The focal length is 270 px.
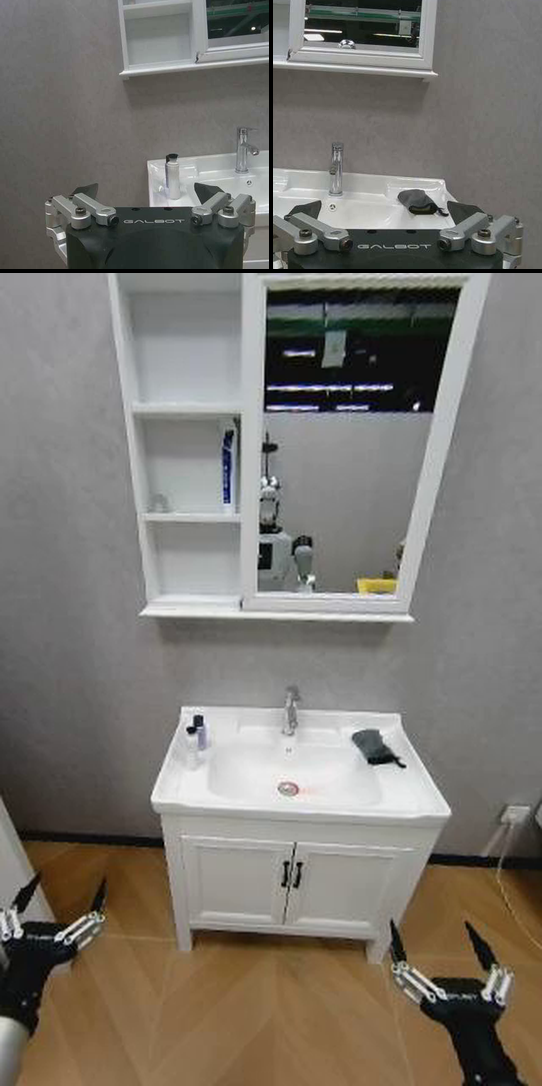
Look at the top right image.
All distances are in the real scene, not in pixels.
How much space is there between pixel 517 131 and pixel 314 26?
79.5 cm

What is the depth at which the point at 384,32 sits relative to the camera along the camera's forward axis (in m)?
0.872

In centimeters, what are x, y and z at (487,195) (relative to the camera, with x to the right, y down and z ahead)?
(29.2, 22.9, 102.0)

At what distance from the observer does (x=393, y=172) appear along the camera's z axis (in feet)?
3.194

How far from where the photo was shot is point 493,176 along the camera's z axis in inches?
40.09

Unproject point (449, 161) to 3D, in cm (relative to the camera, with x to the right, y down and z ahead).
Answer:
(14.8, 10.1, 99.6)

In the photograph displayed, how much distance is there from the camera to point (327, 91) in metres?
0.927

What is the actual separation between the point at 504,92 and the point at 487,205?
1.368ft

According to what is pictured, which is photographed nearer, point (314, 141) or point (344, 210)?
point (344, 210)

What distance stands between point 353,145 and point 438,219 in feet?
1.300

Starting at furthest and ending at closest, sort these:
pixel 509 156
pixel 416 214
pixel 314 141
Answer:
pixel 509 156 > pixel 314 141 > pixel 416 214

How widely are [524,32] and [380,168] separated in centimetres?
69.6

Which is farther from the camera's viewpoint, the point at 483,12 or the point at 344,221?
the point at 483,12

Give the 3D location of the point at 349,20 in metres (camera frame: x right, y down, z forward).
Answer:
(-0.190, -0.371, 0.853)

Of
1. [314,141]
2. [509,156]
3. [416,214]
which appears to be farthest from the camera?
[509,156]

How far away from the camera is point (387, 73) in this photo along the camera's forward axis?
84.5cm

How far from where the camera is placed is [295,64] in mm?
803

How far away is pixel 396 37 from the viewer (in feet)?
2.881

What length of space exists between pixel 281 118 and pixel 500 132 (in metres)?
0.797

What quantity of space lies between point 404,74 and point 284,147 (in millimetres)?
500

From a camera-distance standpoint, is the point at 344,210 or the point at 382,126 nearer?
the point at 344,210

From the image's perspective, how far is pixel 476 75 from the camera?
986mm

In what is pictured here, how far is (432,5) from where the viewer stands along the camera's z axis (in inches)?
33.47
